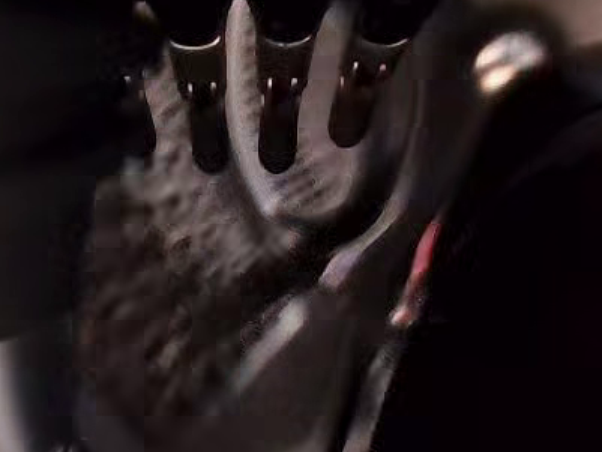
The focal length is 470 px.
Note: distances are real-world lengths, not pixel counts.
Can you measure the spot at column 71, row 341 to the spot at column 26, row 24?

0.045 metres

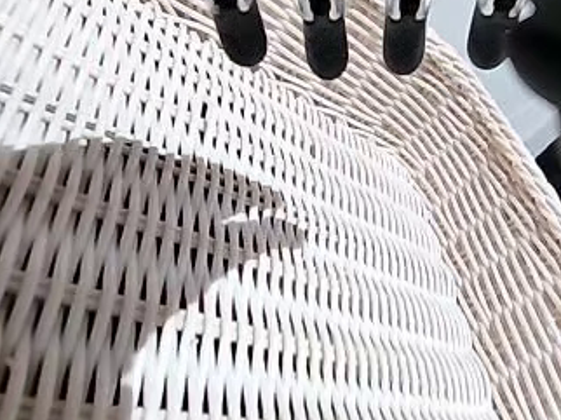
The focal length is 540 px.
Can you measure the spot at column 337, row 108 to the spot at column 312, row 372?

0.149 metres

